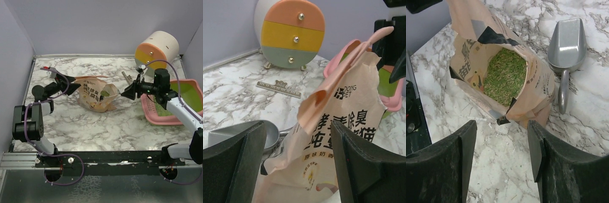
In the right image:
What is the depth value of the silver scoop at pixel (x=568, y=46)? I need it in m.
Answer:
0.393 m.
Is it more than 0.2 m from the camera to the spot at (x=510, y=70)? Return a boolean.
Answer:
True
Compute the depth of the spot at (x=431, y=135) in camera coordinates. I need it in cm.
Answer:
47.3 cm.
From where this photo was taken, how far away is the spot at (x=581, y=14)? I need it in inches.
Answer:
16.4 in.
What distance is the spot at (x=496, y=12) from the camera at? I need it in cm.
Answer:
55.7 cm.
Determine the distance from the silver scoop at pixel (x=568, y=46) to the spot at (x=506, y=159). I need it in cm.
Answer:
29.6 cm.
